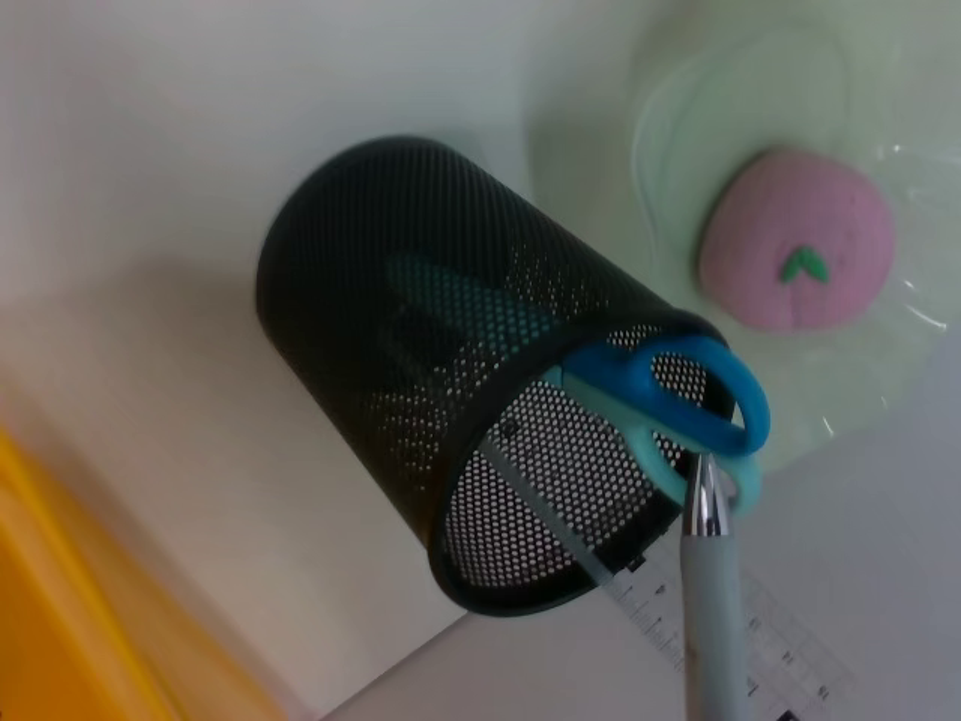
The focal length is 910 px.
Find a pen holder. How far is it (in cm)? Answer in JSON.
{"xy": [412, 382], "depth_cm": 19.7}
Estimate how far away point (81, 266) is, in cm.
22.3
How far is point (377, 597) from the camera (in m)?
0.355
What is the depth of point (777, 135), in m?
0.331
